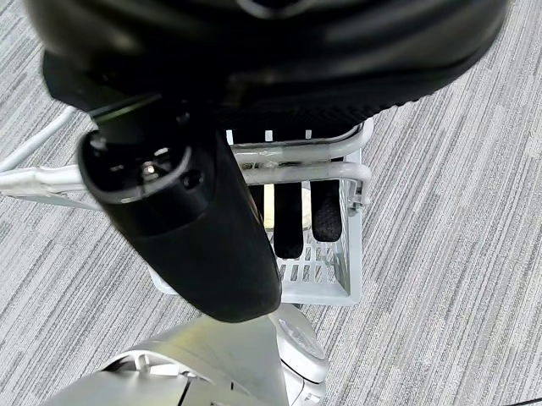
From this vantage point, how far off is point x=469, y=206 (inches)? Leave out the unit.
25.2
Distance, point x=469, y=206 to point x=105, y=355 (inches)? Leave out the unit.
36.9
camera to point x=47, y=270 distance pls
Use inches. Leave out the unit.
23.4
Point x=243, y=279 or point x=409, y=288: which one is nearer the camera?
point x=243, y=279
How far away does point x=13, y=334 sit from the point where this was shot (inches)? Leave out the unit.
22.2
Does point x=293, y=178 or point x=105, y=355 sit farther from the camera?
point x=105, y=355
Please determine how far apart point x=13, y=334 and point x=243, y=279 are. Use inches. Leave out the unit.
31.8
